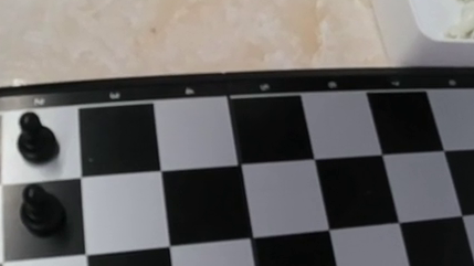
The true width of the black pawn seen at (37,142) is 1.4 centimeters.
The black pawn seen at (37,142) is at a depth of 20.9 centimeters.
